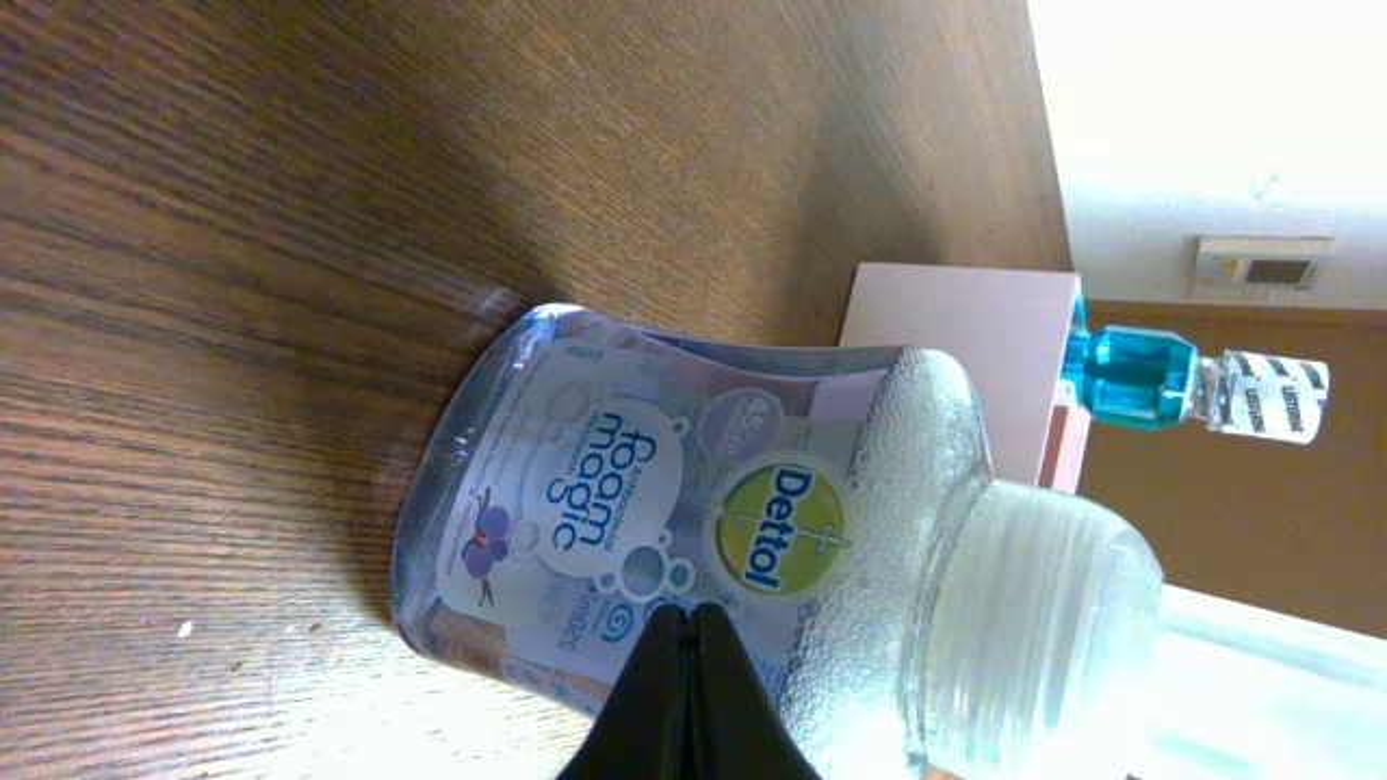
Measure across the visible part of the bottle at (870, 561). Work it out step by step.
True size ≈ 13.4 cm
Endpoints: (406, 500), (1158, 600)
Size in the image = √((1158 - 406)² + (600 - 500)²) = 759 px
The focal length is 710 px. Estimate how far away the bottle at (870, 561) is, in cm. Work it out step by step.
Distance = focal length × true size / size in the image = 710 × 13.4 / 759 = 12.5 cm
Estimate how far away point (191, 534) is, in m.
0.115
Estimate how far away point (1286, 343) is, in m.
0.912
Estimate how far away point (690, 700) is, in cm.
7.1
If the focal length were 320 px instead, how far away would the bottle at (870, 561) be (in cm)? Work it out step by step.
Distance = focal length × true size / size in the image = 320 × 13.4 / 759 = 5.6 cm
